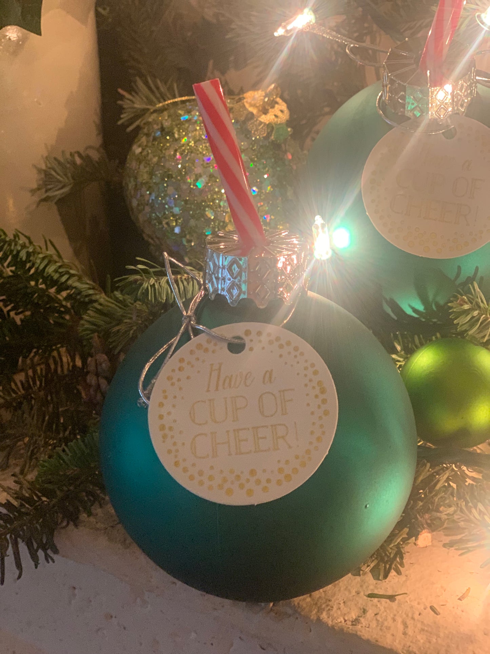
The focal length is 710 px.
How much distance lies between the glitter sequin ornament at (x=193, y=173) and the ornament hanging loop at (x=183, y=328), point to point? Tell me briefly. Straight line: 95 mm.
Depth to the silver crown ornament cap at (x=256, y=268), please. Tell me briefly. Somewhere near 190 mm.
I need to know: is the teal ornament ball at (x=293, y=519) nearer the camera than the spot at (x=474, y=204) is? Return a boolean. true
